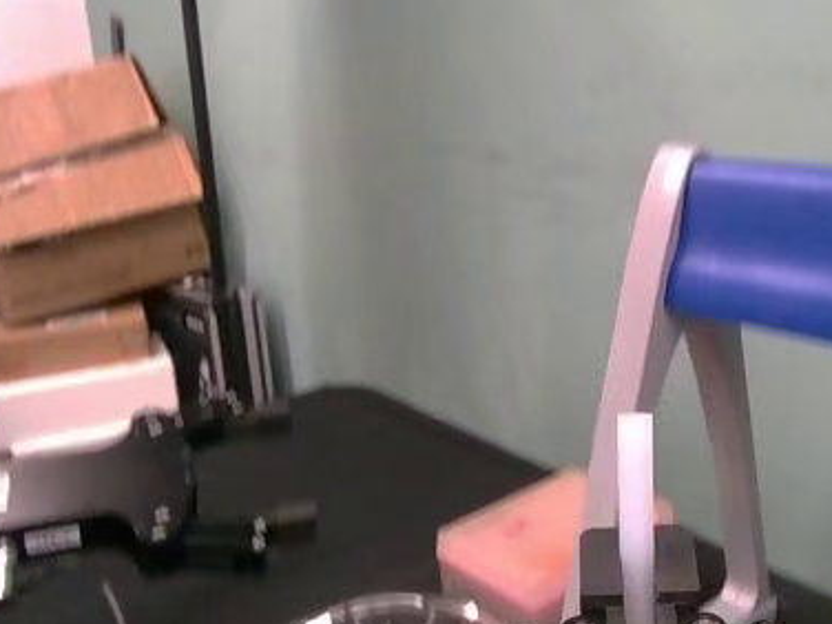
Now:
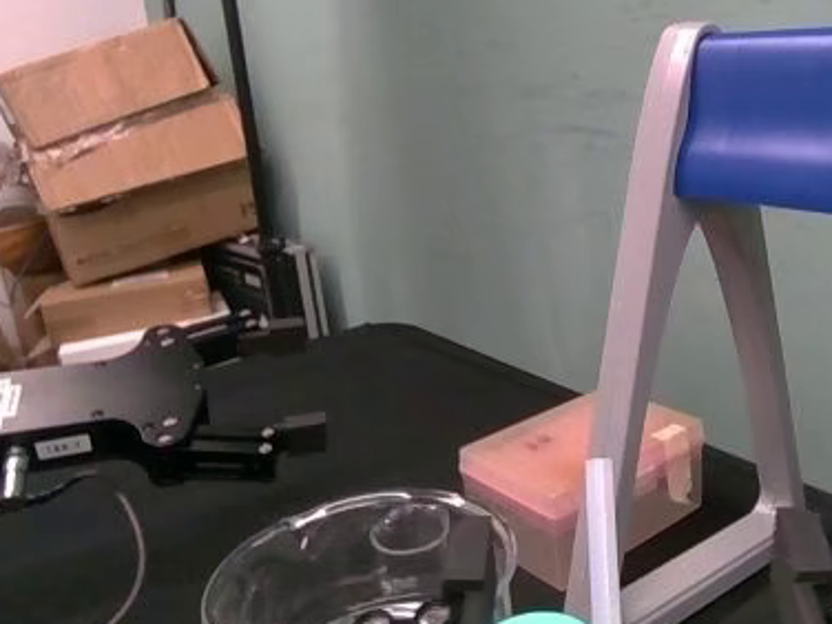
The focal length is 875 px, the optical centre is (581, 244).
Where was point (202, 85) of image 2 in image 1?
[151, 123]
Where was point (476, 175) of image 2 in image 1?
[434, 233]
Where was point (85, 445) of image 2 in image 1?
[74, 537]
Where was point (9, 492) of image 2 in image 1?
[0, 591]
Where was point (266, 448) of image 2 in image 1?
[259, 542]
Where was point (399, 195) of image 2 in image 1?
[353, 247]
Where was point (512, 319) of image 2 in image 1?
[464, 376]
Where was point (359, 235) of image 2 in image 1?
[309, 283]
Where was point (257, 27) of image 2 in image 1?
[212, 70]
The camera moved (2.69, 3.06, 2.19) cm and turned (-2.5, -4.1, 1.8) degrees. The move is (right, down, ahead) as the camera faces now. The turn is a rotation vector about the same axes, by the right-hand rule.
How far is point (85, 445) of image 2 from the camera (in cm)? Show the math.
Same point in image 1: (74, 537)
Lens distortion: small
Corrected for the turn = (74, 537) rotated by (2.5, 4.1, -1.8) degrees = (169, 499)
Parallax in x = 169 − 85 = 84 px
Pixels from centre = 169 − 581 = -412 px
Depth = (focal length × move right − pixels from centre × move ahead) ÷ parallax = (875 × 2.69 − (-412) × 2.19) ÷ 84 = (2353.75 − (-902.28)) ÷ 84 = 3256.03 ÷ 84 = 38.8 cm
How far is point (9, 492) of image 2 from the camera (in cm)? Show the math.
Same point in image 1: (0, 591)
Lens distortion: small
Corrected for the turn = (0, 591) rotated by (2.5, 4.1, -1.8) degrees = (104, 550)
Parallax in x = 104 − 9 = 95 px
Pixels from centre = 104 − 581 = -477 px
Depth = (focal length × move right − pixels from centre × move ahead) ÷ parallax = (875 × 2.69 − (-477) × 2.19) ÷ 95 = (2353.75 − (-1044.63)) ÷ 95 = 3398.38 ÷ 95 = 35.8 cm
